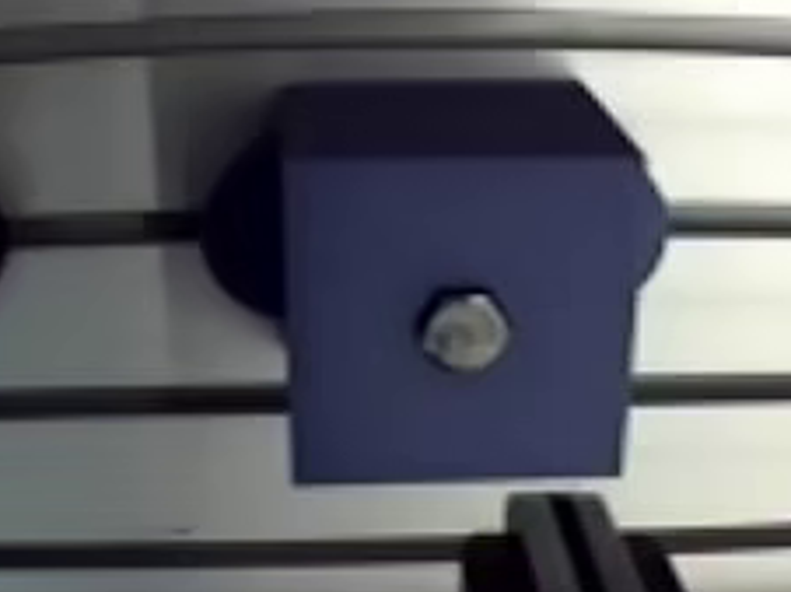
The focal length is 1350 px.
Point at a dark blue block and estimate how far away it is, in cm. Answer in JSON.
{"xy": [460, 183], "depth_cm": 26.7}
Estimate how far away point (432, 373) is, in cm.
28.6
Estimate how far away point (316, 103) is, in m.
0.307
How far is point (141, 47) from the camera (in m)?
0.329
